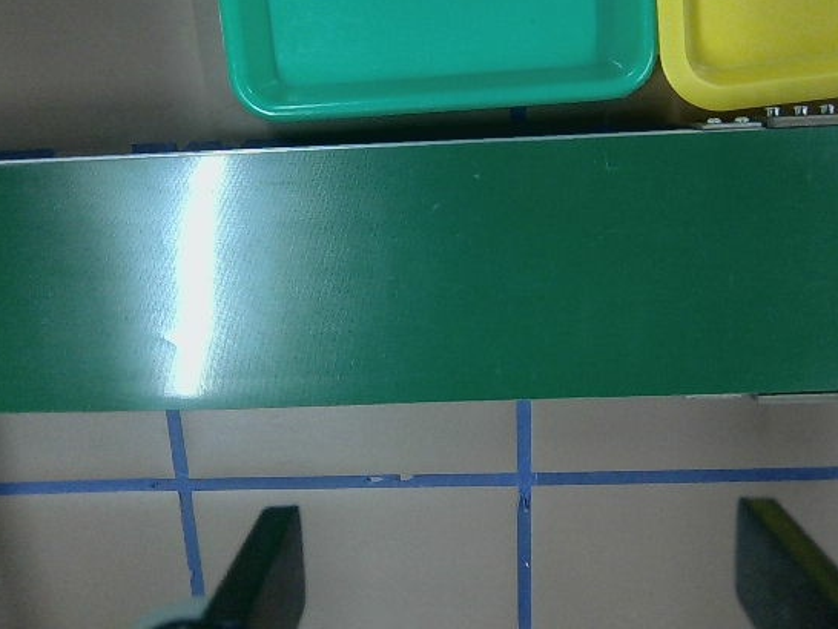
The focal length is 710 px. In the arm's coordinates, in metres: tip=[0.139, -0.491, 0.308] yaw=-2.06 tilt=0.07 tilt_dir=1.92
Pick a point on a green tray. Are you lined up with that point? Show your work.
Green tray: pixel (395, 3)
Going straight down, the gripper lands at: (503, 293)
Error right in the picture ≈ -0.061 m
Error up in the picture ≈ 0.168 m
Picture right, in the arm's axes = (cos(yaw), sin(yaw)) = (cos(-2.06), sin(-2.06)) = (-0.470, -0.883)
Picture up, in the arm's axes = (-sin(yaw), cos(yaw)) = (0.883, -0.470)
Move = error right × picture right + error up × picture up = -0.061 × (-0.470, -0.883) + 0.168 × (0.883, -0.470) = (0.177, -0.025) m
Target = tip + move = (0.139, -0.491) + (0.177, -0.025) = (0.316, -0.516) m
Length of the move = √(0.177² + (-0.025)²) = 0.179 m
Lined up (within 0.02 m)? 0.179 ≥ 0.02, so no
